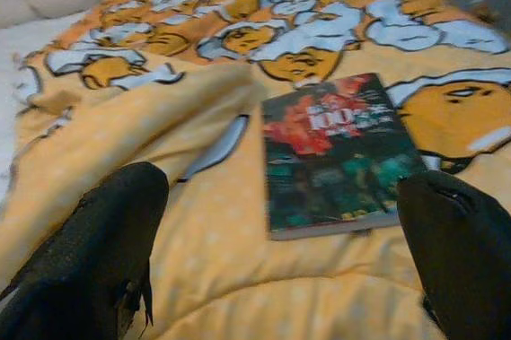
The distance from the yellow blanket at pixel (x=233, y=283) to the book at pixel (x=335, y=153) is 15.4 cm.
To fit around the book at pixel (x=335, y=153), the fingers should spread 14.0 cm.
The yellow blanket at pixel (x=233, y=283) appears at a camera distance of 29.6 cm.
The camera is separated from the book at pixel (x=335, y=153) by 35.3 cm.
